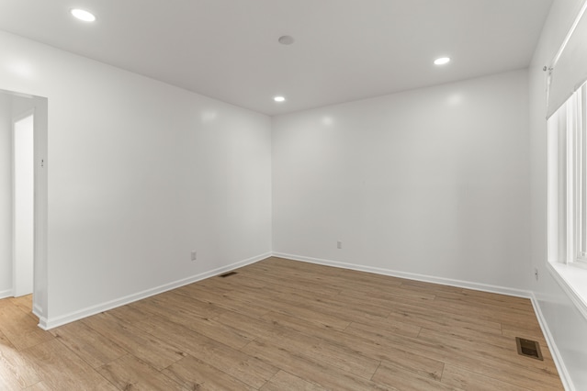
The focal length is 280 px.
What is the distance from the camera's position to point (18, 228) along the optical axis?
3385 millimetres

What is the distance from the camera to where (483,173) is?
3.43m

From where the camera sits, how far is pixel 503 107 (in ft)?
10.8

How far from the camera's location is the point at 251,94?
404cm

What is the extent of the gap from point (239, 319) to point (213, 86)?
287 centimetres

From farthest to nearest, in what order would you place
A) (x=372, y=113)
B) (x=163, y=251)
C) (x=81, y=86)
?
(x=372, y=113), (x=163, y=251), (x=81, y=86)

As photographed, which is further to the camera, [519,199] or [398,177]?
[398,177]

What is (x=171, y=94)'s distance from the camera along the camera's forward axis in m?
3.61

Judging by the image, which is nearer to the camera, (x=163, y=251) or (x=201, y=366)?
(x=201, y=366)

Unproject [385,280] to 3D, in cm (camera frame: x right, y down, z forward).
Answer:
(127, 118, 390)

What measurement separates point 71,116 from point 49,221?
1030mm

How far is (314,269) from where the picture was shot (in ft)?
14.7

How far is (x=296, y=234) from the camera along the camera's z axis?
507 centimetres

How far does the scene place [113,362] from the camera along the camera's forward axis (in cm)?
208

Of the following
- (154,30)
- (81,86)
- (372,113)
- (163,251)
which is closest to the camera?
(154,30)

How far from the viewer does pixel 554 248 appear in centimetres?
223

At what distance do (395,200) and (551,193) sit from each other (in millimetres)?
1913

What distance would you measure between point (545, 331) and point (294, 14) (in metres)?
3.30

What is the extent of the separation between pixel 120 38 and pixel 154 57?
15.2 inches

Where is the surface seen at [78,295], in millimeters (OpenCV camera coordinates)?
(-2129, 987, 2784)

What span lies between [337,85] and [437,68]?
1.18m

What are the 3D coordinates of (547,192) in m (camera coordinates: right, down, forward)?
(2.05, -0.03, 2.26)
